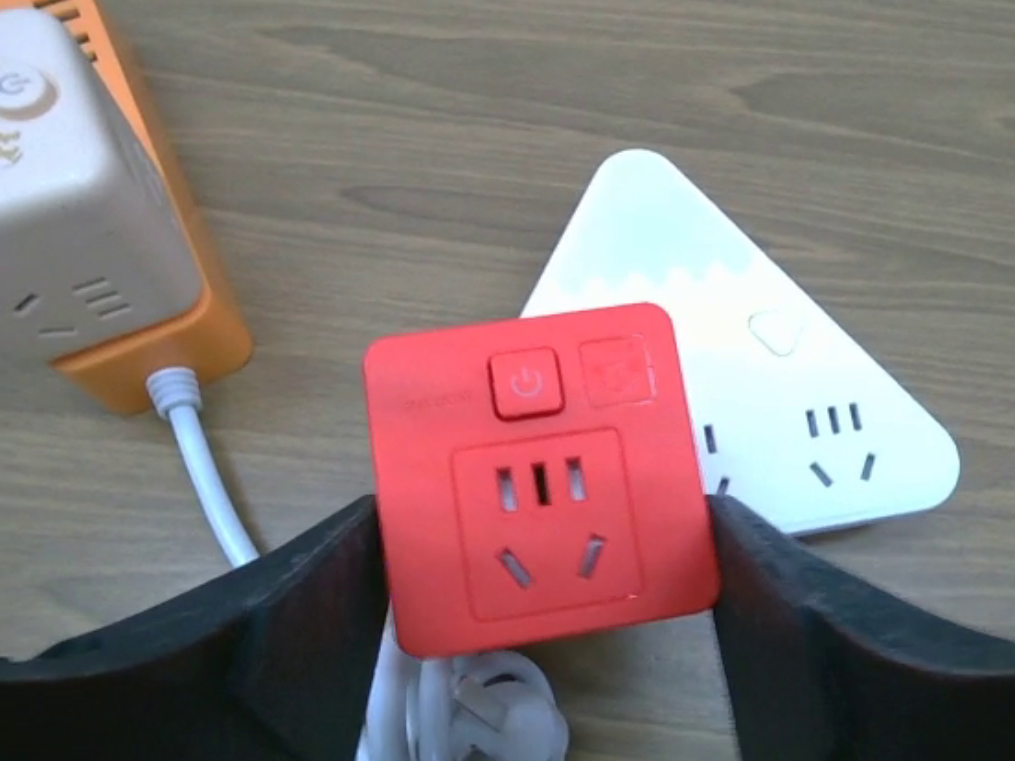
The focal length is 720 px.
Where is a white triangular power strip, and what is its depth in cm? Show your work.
Pixel: (813, 438)
Edges: (573, 217), (888, 516)
Size in pixels = √((888 − 573)² + (516 − 217)²) = 434 px
Actual size ≈ 11.9 cm
Distance from the camera = focal length × actual size / size in pixels = 720 × 11.9 / 434 = 19.7 cm
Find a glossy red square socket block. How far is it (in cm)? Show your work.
Pixel: (543, 511)
Edges: (379, 502), (696, 457)
Size in pixels = √((696 − 379)² + (502 − 457)²) = 320 px
Actual size ≈ 5.7 cm
Distance from the camera = focal length × actual size / size in pixels = 720 × 5.7 / 320 = 12.8 cm
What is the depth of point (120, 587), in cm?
20.7
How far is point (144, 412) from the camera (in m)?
0.226
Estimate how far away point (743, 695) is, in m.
0.118
